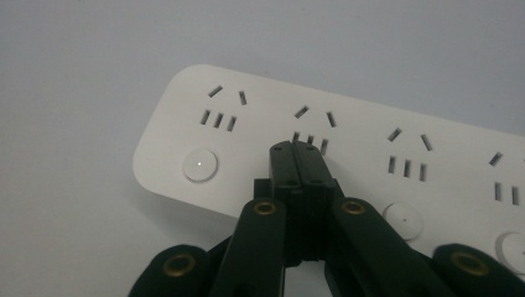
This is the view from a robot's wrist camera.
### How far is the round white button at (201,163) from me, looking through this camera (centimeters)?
about 11.3cm

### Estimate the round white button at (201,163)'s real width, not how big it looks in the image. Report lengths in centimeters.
about 1.4cm

